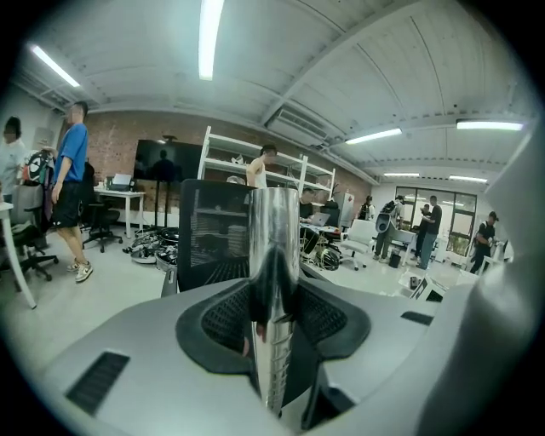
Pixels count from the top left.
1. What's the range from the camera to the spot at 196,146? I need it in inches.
78.4 inches
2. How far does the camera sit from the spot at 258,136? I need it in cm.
290.1 centimeters
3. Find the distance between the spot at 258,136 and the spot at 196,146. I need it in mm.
1554 millimeters
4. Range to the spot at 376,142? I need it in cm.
274.2 centimeters
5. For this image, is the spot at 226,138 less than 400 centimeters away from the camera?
Yes
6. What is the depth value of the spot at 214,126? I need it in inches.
95.4 inches
